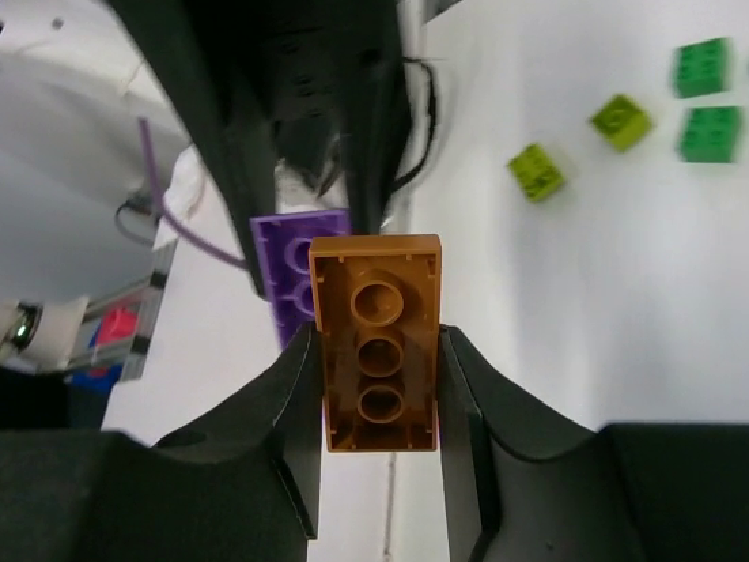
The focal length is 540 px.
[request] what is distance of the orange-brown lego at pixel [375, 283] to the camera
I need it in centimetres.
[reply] It's roughly 12.5 centimetres from the lens.
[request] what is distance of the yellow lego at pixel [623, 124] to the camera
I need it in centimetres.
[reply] It's roughly 38.5 centimetres from the lens.
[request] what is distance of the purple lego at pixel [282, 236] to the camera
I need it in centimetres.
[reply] It's roughly 18.5 centimetres from the lens.
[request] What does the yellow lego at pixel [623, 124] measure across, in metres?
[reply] Best guess: 0.036 metres.
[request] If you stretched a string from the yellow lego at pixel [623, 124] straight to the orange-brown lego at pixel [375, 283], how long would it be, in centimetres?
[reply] It comes to 32.7 centimetres.
